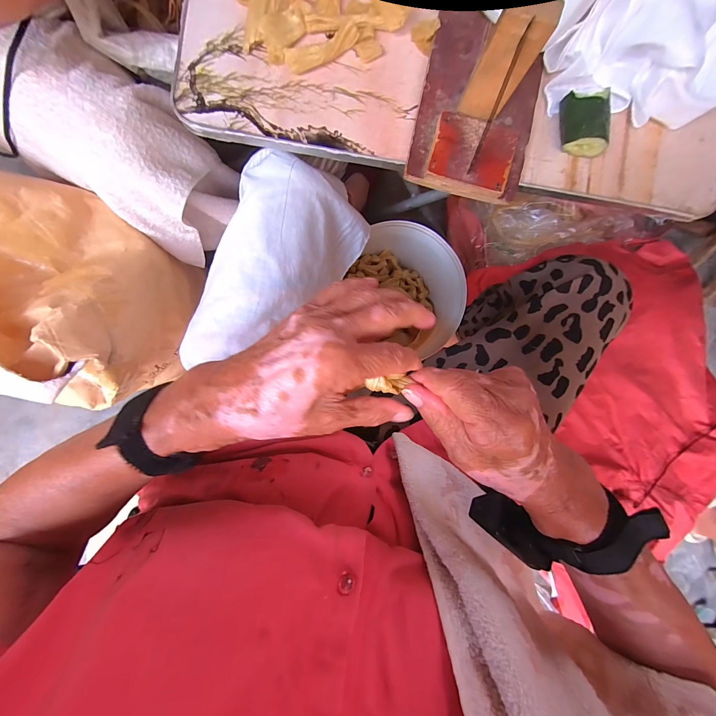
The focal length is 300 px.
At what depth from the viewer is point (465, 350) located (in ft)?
1.259

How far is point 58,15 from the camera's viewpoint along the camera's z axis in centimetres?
39.2

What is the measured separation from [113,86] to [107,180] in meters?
0.096

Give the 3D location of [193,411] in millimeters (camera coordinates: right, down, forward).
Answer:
(-93, 30, 172)

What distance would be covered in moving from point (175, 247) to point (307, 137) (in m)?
0.274

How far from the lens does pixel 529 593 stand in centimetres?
32.2

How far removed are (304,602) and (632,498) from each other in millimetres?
670

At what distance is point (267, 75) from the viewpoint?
314mm

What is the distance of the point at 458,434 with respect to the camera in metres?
0.189

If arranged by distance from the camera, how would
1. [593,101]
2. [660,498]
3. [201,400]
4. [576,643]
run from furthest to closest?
[660,498], [593,101], [576,643], [201,400]

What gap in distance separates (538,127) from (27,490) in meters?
0.549

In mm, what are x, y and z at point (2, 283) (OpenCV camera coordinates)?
(-429, -90, 365)

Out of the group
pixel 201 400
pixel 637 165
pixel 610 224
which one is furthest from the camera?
pixel 610 224

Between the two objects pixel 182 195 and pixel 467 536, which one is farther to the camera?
pixel 182 195

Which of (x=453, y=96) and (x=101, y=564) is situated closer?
(x=101, y=564)

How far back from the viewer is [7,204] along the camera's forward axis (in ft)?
1.205

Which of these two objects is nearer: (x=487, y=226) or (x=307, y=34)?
(x=307, y=34)

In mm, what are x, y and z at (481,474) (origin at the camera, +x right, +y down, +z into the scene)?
(77, 72, 188)

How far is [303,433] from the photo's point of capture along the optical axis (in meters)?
0.179

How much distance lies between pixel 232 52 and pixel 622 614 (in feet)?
1.929

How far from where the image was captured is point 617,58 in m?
0.316

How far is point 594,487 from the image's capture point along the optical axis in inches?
8.02

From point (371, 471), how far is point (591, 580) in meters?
0.173
